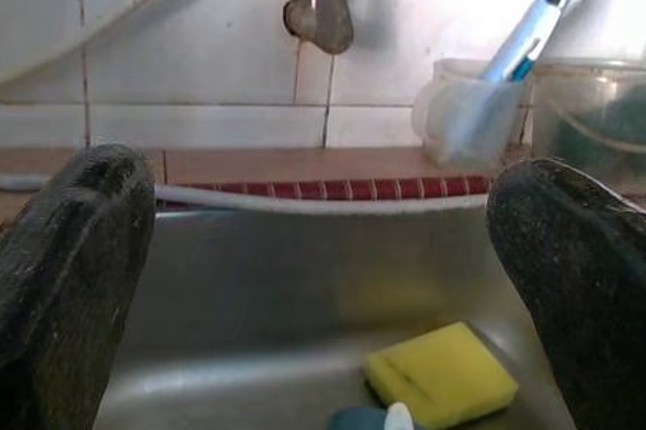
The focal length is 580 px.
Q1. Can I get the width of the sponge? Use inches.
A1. 2.6

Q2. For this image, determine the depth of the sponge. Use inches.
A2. 16.6

